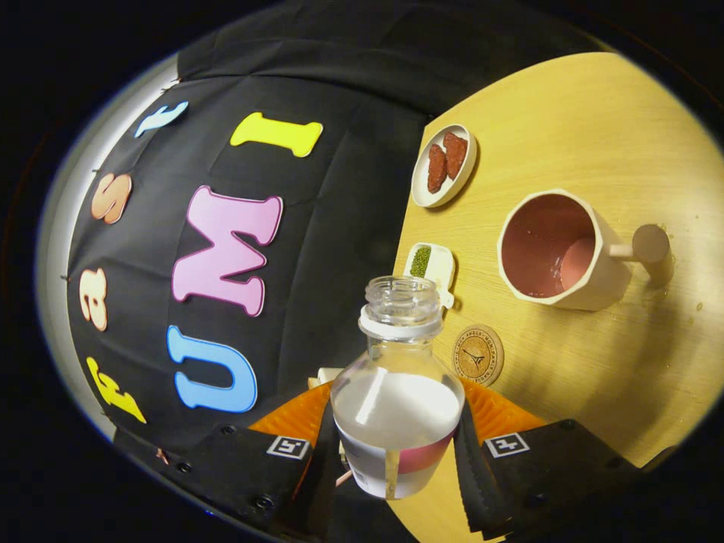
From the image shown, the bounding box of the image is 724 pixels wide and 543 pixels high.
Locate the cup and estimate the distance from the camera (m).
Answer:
(559, 253), 0.156 m

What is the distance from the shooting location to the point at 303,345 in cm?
64.2

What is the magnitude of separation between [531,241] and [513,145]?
9.55 inches

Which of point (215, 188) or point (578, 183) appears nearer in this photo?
point (578, 183)

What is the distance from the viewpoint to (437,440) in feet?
0.25

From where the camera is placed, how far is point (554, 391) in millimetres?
140

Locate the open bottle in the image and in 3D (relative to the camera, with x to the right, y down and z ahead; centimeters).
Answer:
(397,391), at (1.2, 5.5, 8.7)

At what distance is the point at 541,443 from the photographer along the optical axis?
0.05m

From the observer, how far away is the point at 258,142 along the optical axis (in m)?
0.63

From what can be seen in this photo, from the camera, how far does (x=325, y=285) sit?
660 millimetres

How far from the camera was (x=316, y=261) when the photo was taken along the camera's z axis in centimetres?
65.7

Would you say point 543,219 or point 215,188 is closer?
point 543,219

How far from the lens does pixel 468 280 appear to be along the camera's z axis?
310 millimetres

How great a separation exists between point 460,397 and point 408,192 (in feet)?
2.36

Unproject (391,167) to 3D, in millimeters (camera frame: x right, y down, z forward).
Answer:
(82, -378, 712)

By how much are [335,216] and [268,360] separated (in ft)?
1.63

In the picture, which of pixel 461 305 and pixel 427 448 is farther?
pixel 461 305

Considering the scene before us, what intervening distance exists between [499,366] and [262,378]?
2.099ft

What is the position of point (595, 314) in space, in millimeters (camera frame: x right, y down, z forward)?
(183, 38, 128)
